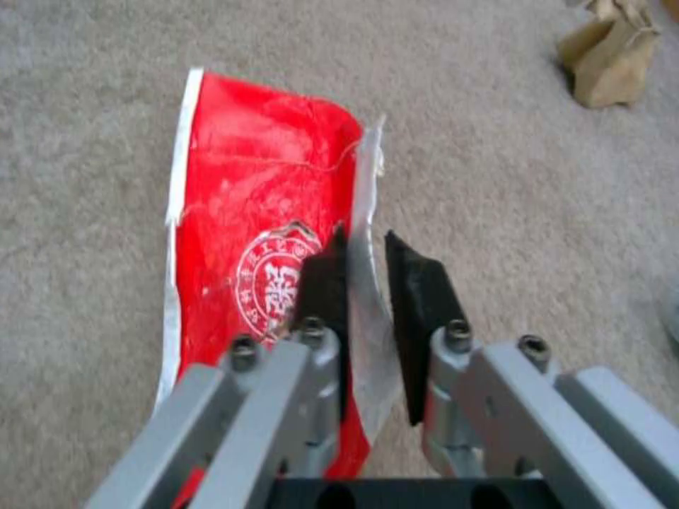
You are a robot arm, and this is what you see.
Question: Is the distance from the camera to the point at (67, 155) smaller than the distance from the camera to the point at (575, 114)? Reply YES or NO.
Answer: YES.

Question: Which is closer to where the photo was taken from, the point at (628, 276) or the point at (222, 237)?
Answer: The point at (222, 237).

Question: From the camera, how far is the point at (217, 150)?
Answer: 178mm.

Question: Tell me the distance from the viewpoint to the point at (375, 107).
Answer: 279mm.

Question: If I'm looking through this camera, how far away is the point at (478, 28)?
Answer: 406mm.

Question: Now find how far the point at (628, 276) is from the point at (222, 237).
Answer: 353mm.

